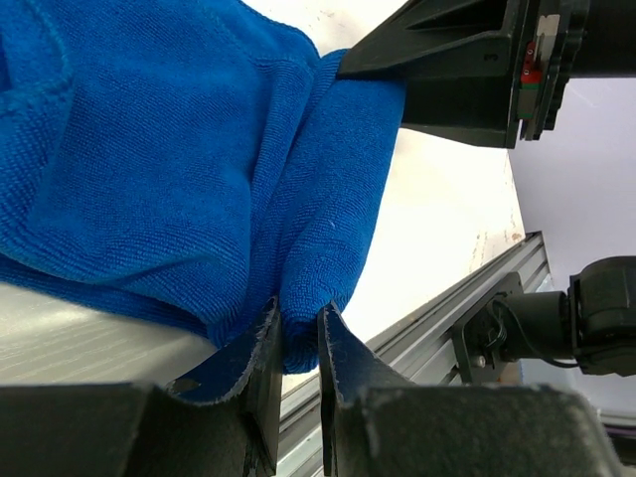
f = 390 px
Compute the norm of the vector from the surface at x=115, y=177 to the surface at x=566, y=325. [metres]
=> 0.356
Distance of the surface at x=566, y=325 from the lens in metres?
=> 0.329
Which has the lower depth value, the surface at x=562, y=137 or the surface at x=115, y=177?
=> surface at x=115, y=177
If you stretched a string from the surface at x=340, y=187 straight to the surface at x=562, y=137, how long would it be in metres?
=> 0.560
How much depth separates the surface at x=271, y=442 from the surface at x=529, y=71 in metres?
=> 0.071
